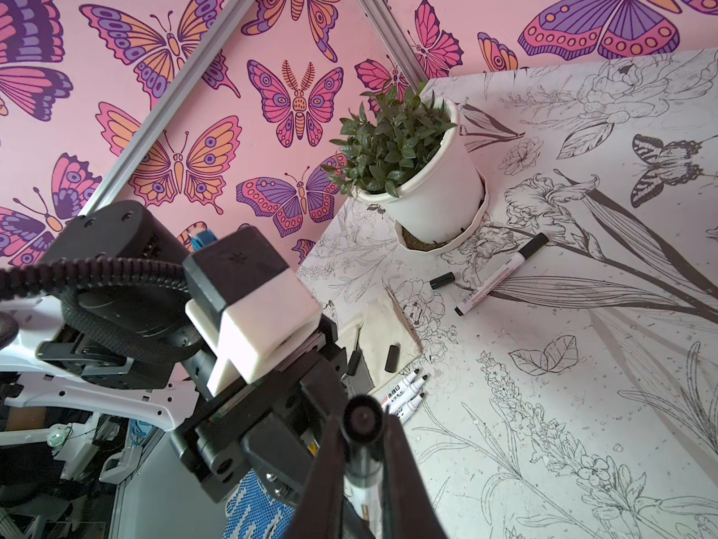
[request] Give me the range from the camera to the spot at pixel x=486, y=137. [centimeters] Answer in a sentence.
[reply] The estimated depth of the spot at pixel x=486, y=137 from the camera is 51.9 cm.
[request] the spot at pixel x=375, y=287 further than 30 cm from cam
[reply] yes
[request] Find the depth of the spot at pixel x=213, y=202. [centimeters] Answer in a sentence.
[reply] Seen from the camera, the spot at pixel x=213, y=202 lies at a depth of 67.3 cm.
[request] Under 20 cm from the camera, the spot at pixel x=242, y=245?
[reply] yes
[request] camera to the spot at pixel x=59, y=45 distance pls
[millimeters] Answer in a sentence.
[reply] The distance between the lens and the spot at pixel x=59, y=45 is 486 mm.
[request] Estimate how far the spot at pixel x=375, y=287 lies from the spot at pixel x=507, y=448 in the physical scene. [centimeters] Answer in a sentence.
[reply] The straight-line distance between the spot at pixel x=507, y=448 and the spot at pixel x=375, y=287 is 29.3 cm.
